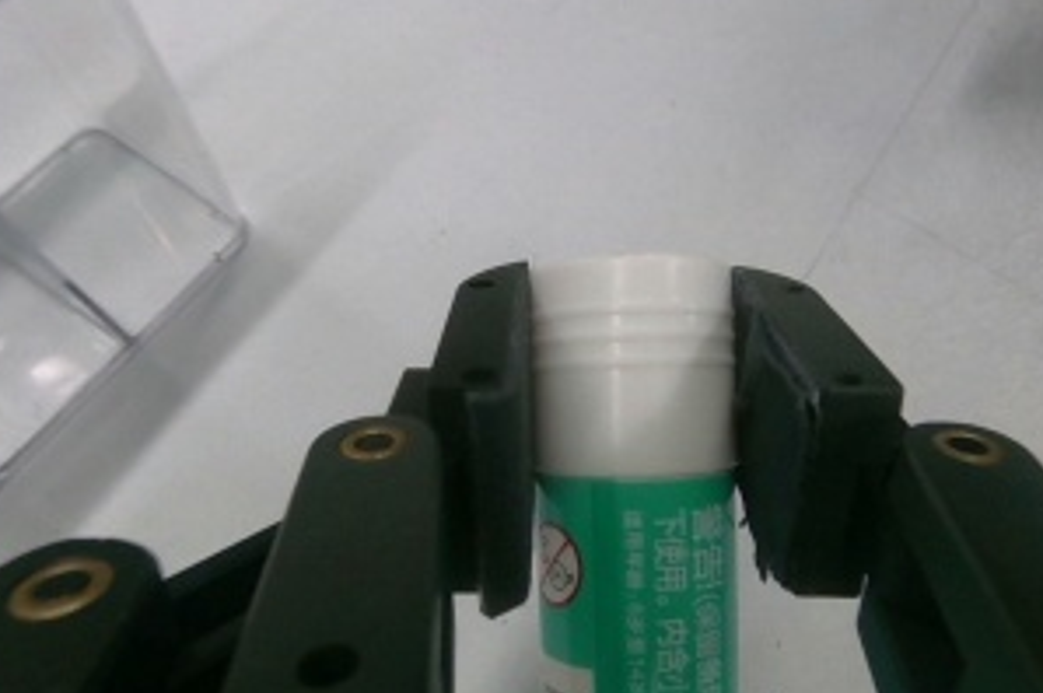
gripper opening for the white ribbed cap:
2.3 cm
